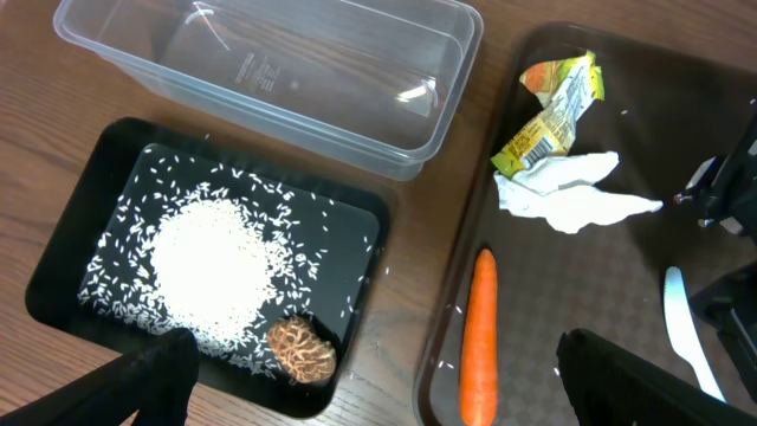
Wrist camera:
Prompt: On a round trip from its current spot to the orange carrot and back, does the gripper's outbound leg head left in the camera view? Return JSON.
Response: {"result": "no"}

Prompt: With the picture turned half a revolution, where would the orange carrot lie relative to the gripper, right or left? Return JSON.
Response: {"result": "left"}

